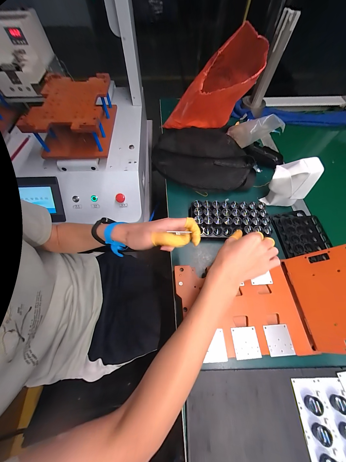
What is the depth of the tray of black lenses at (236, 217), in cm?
42.8
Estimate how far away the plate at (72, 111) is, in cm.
52.3
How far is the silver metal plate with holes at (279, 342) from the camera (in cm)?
30.3
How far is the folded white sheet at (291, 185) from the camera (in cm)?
42.8
